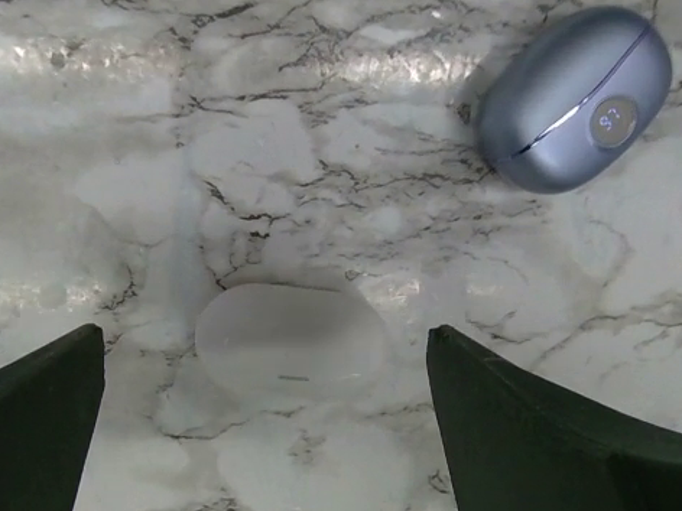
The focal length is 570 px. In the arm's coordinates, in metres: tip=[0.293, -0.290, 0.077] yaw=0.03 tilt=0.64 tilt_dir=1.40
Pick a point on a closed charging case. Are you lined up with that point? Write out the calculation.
Closed charging case: at (572, 98)
Going straight down, the gripper lands at: (248, 280)
Offset right in the picture: about 0.099 m
Offset up in the picture: about 0.062 m
Picture right, in the arm's axes = (cos(yaw), sin(yaw)) = (cos(0.03), sin(0.03)) = (1.000, 0.030)
Picture up, in the arm's axes = (-sin(yaw), cos(yaw)) = (-0.030, 1.000)
Move = offset right * picture right + offset up * picture up = 0.099 * (1.000, 0.030) + 0.062 * (-0.030, 1.000) = (0.097, 0.065) m
Target = tip + move = (0.293, -0.290) + (0.097, 0.065) = (0.390, -0.225) m
Length of the move = sqrt(0.097^2 + 0.065^2) = 0.117 m
Lined up (within 0.02 m)? 0.117 >= 0.02, so no
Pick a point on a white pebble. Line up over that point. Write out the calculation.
White pebble: at (291, 339)
Going straight down, the gripper lands at: (248, 280)
Offset right in the picture: about 0.015 m
Offset up in the picture: about -0.024 m
Picture right, in the arm's axes = (cos(yaw), sin(yaw)) = (cos(0.03), sin(0.03)) = (1.000, 0.030)
Picture up, in the arm's axes = (-sin(yaw), cos(yaw)) = (-0.030, 1.000)
Move = offset right * picture right + offset up * picture up = 0.015 * (1.000, 0.030) + (-0.024) * (-0.030, 1.000) = (0.016, -0.024) m
Target = tip + move = (0.293, -0.290) + (0.016, -0.024) = (0.309, -0.314) m
Length of the move = sqrt(0.016^2 + (-0.024)^2) = 0.029 m
Lined up before the move (within 0.02 m)? 0.029 >= 0.02, so no
